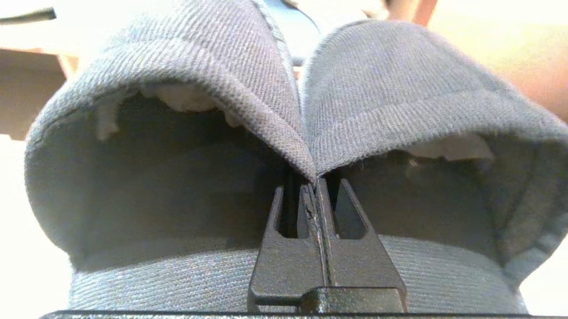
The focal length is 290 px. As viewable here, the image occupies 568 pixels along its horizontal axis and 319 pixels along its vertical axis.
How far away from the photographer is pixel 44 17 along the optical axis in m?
0.721

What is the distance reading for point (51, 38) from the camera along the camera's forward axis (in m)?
0.658
